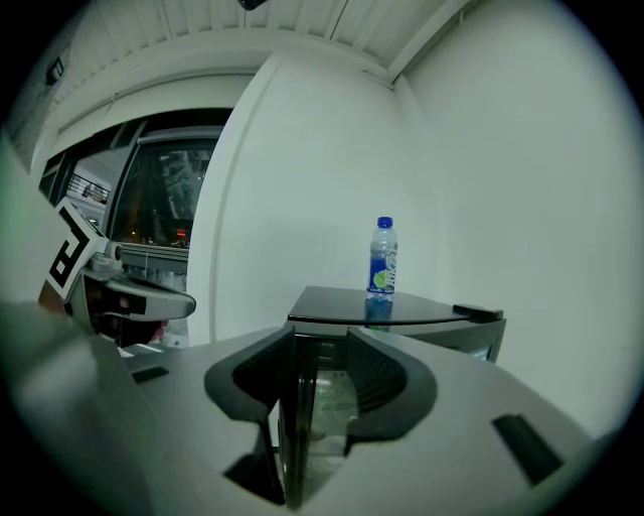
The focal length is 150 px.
* **depth at point (436,221):** 64.3cm.
* **line length point (212,196) to point (424,172):** 102.8cm.
* **relative depth point (425,184) wrt point (238,217):** 18.6cm.
* **lens-to-point (217,171) distance:** 47.7cm.
* **camera proximity point (212,196) vs point (379,305):** Point (379,305).
